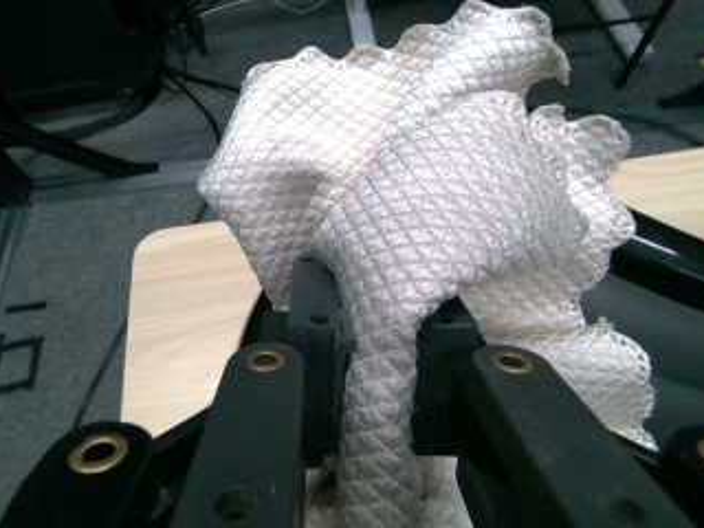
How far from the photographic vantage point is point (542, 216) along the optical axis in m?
0.09

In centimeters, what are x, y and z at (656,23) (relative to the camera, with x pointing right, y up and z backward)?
(70.2, 55.8, -115.0)

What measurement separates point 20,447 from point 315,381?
1.11 meters

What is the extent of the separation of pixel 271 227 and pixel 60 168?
1.43m

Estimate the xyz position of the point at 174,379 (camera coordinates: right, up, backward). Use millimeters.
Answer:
(-126, -82, -331)

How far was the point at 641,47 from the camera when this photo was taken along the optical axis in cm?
121.9

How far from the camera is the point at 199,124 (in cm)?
133.5

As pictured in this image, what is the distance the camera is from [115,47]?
4.030ft

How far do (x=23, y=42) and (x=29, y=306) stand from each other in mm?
668

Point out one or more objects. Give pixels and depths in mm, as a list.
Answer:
- cloth (423, 199): 86 mm

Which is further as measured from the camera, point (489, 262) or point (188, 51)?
point (188, 51)

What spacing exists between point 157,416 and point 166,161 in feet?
3.58

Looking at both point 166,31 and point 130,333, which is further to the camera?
point 166,31

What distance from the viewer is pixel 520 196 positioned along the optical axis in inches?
3.48

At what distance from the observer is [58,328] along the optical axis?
40.55 inches

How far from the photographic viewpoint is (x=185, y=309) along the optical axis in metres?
0.36

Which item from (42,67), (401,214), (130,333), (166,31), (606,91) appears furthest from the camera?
(166,31)

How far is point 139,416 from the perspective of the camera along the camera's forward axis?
31.8 centimetres
